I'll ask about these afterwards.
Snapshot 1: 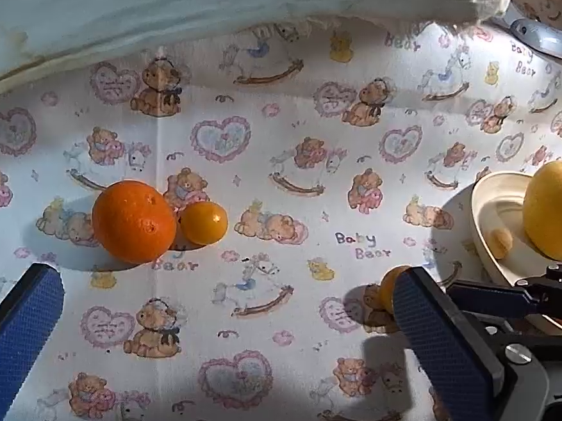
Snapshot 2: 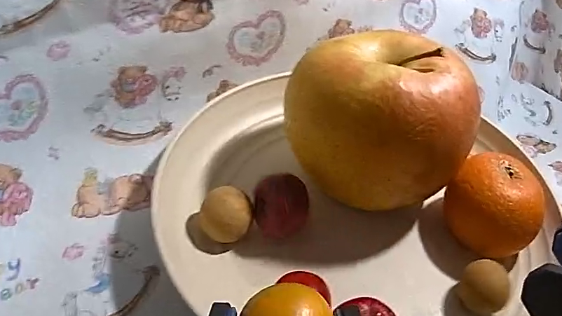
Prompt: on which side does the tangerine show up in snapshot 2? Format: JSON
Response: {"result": "right"}

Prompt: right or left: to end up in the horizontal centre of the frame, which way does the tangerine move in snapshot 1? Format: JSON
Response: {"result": "right"}

